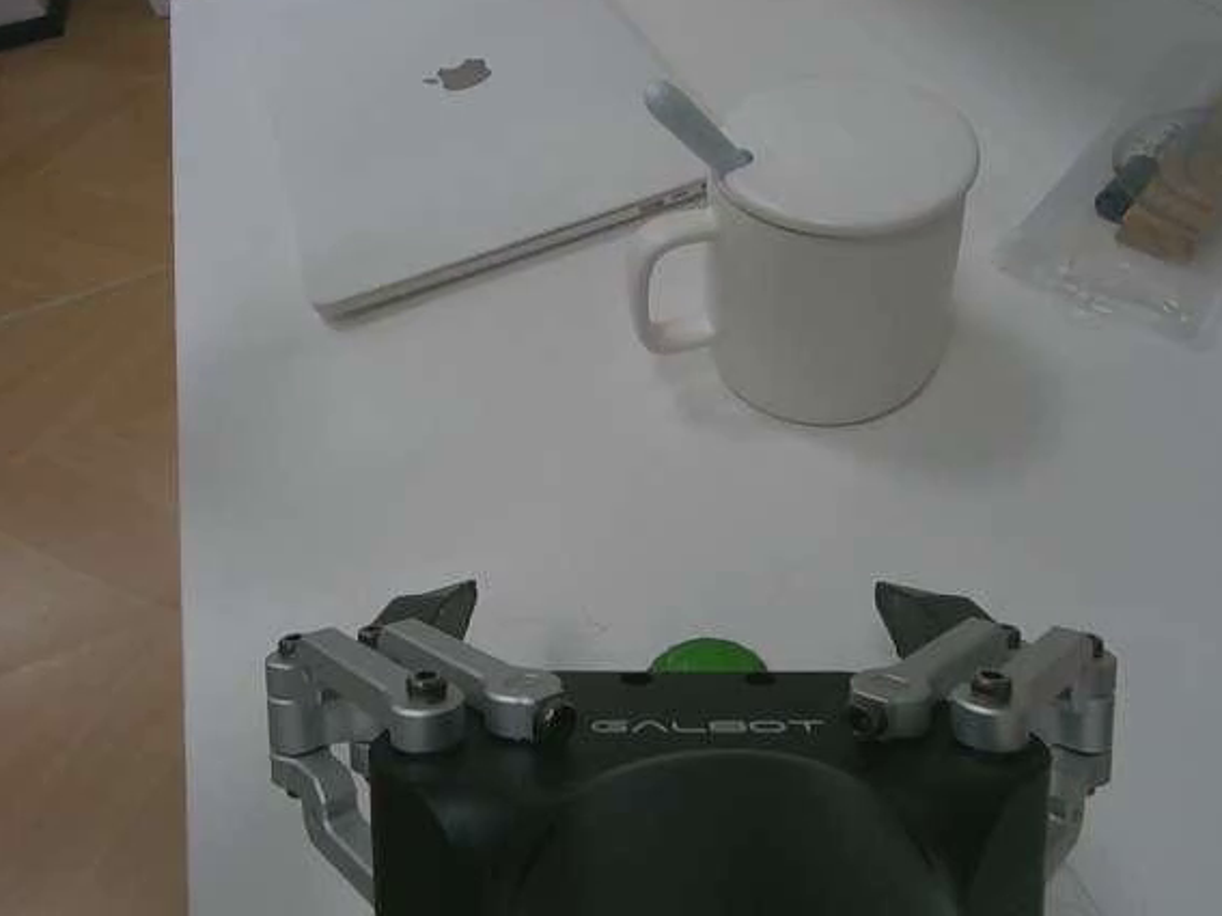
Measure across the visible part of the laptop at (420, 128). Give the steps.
True size ≈ 21.5 cm
Edge pixels: (280, 175), (652, 51)
Apparent size = √((652 - 280)² + (175 - 51)²) = 392 px
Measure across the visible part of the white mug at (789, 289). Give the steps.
True size ≈ 11.8 cm
Edge pixels: (769, 413), (825, 83)
Apparent size = √((825 - 769)² + (413 - 83)²) = 335 px
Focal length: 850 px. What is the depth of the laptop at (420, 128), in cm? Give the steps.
Distance = focal length × true size / apparent size = 850 × 21.5 / 392 = 46.6 cm
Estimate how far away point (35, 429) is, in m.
1.25
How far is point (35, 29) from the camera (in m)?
2.02
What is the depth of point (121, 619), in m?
1.04
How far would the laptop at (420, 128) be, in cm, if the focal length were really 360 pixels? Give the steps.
Distance = focal length × true size / apparent size = 360 × 21.5 / 392 = 19.7 cm
